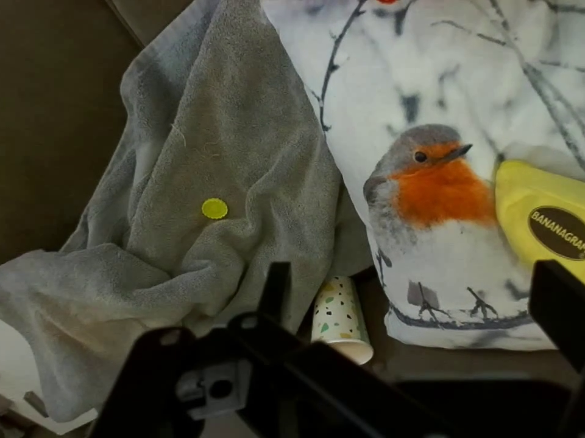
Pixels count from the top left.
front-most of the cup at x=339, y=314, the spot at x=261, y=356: The spot at x=261, y=356
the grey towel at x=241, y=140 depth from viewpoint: 0.54m
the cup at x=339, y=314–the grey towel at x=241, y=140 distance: 0.26m
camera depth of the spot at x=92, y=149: 0.57m
